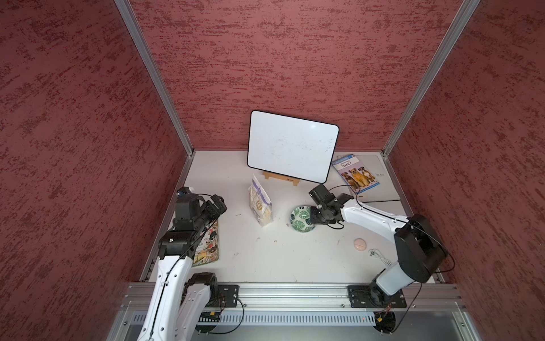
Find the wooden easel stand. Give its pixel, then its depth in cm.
(295, 181), 104.2 cm
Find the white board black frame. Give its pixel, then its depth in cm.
(303, 149), 98.3 cm
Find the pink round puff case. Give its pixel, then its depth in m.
(360, 244), 0.871 m
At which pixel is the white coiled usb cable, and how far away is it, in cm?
(373, 252), 84.9 cm
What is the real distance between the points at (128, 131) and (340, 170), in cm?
96.8
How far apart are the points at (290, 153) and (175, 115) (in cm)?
62.4
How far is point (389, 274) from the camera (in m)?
0.582
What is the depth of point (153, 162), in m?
0.920
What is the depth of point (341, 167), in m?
1.123
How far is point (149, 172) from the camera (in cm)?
88.4
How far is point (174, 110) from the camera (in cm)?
104.1
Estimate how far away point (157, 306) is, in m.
0.416
